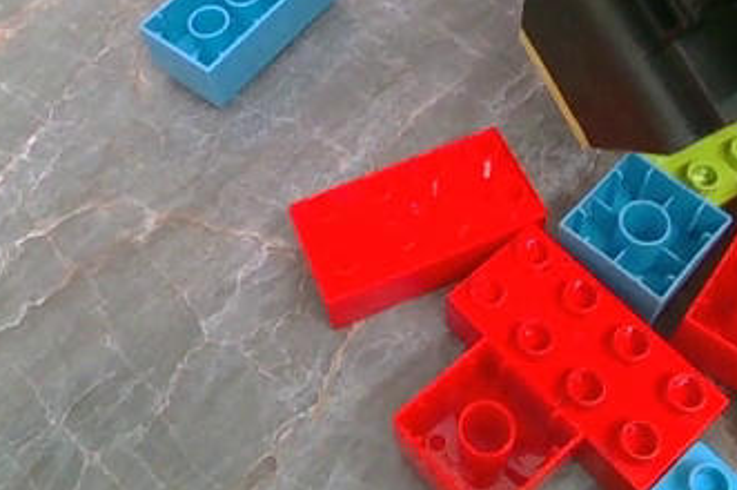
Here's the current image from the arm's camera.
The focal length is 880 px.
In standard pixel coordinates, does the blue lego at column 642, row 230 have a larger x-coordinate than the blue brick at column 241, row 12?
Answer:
yes
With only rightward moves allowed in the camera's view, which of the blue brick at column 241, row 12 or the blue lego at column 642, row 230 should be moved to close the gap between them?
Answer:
the blue brick
